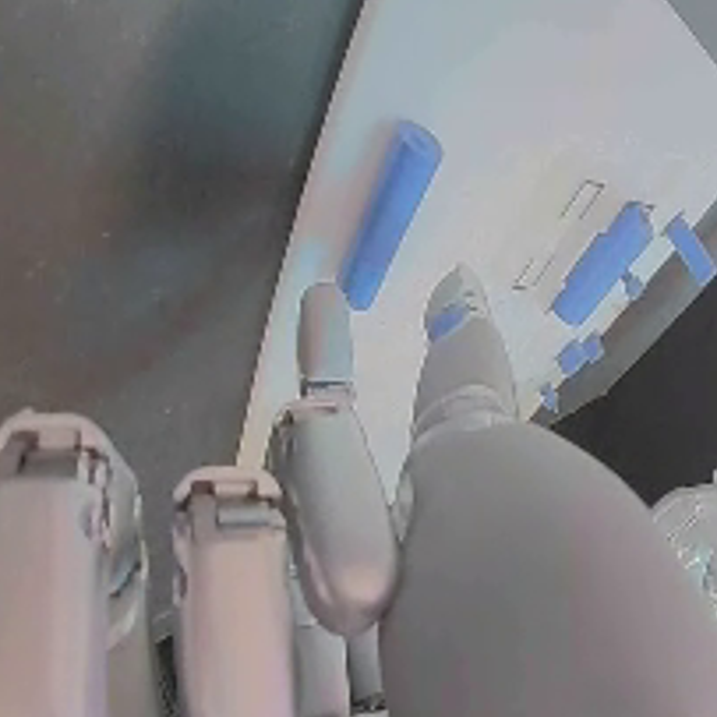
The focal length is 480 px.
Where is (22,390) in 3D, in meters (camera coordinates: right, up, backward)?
(-0.096, -0.005, -0.120)

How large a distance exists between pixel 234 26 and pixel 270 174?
0.04 metres

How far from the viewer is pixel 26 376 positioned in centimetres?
11.7

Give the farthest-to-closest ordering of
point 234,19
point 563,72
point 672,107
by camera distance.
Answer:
point 672,107
point 563,72
point 234,19

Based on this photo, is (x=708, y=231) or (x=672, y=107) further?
(x=708, y=231)

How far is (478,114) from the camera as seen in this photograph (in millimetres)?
136

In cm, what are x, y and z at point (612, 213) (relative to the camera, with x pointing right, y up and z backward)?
(11.7, 5.7, -19.9)

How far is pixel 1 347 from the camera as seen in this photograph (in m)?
0.11

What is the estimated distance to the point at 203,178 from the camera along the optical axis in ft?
0.37

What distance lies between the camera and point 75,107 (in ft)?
0.27

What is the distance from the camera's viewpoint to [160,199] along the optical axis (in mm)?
109

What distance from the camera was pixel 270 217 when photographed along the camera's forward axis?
0.436 feet

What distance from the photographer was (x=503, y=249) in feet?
0.66

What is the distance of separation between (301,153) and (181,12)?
0.05 m

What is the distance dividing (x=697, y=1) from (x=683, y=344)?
70.3cm

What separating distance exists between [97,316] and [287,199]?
58 mm

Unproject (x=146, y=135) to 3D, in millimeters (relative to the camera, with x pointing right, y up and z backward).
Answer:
(-46, 39, -95)

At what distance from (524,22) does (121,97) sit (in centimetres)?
10.3

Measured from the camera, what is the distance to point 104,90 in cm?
8.3

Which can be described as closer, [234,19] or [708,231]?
[234,19]

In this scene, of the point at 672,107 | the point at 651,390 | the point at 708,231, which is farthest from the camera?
the point at 651,390

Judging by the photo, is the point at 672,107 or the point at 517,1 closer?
the point at 517,1

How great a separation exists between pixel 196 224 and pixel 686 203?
0.33 metres
